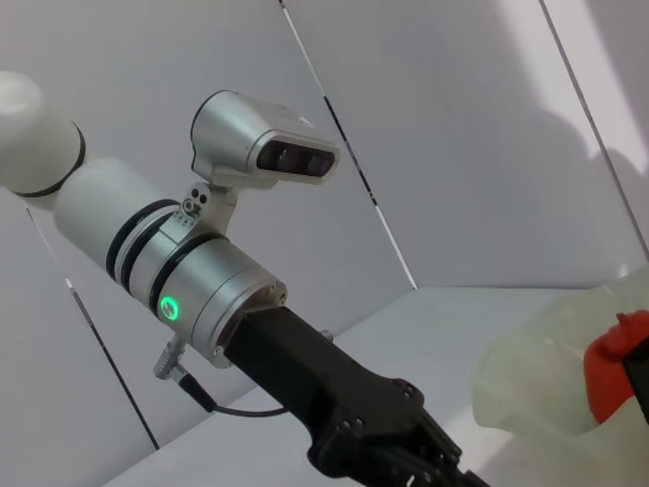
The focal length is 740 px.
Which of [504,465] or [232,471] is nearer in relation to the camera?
[504,465]

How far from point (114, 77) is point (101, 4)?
0.286 feet

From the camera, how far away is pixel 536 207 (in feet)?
2.544

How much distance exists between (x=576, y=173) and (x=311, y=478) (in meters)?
0.369

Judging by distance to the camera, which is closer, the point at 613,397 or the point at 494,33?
the point at 613,397

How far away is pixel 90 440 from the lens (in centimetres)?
90.9

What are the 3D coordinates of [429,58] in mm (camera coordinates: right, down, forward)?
(113, -198, 800)

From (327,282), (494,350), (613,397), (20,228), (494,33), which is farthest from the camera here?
(327,282)

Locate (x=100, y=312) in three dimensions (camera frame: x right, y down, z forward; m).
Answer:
(-0.274, 0.085, 0.914)

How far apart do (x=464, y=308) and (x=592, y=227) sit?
0.205 meters

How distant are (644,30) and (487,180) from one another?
0.876 ft

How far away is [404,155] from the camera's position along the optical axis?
3.042 feet

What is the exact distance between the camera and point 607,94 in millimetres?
635

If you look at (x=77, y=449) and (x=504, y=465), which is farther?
(x=77, y=449)

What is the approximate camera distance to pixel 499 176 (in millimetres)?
800

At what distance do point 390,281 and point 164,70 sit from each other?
0.418m

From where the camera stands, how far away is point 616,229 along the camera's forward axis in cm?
70.1

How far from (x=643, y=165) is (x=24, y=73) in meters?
0.675

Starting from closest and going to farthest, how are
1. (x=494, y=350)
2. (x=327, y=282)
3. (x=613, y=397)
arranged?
(x=613, y=397) < (x=494, y=350) < (x=327, y=282)

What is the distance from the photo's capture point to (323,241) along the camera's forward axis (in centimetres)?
101.8

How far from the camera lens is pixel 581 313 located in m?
0.595

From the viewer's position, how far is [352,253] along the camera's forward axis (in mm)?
1034

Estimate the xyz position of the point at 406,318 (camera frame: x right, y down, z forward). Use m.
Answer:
(0.103, 0.095, 0.946)
